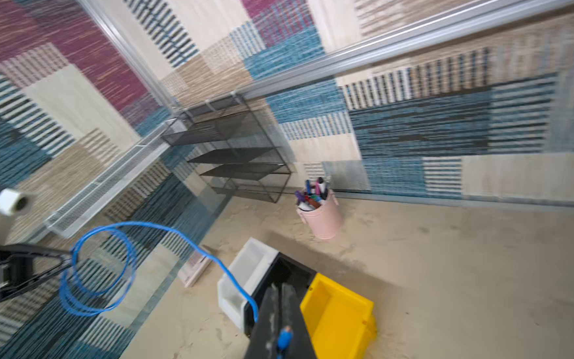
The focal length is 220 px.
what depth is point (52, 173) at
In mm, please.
596

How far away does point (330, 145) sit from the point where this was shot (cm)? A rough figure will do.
63

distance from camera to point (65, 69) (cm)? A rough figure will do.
61

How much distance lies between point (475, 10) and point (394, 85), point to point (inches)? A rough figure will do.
7

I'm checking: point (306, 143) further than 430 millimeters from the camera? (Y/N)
Y

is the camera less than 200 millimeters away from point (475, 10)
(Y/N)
N

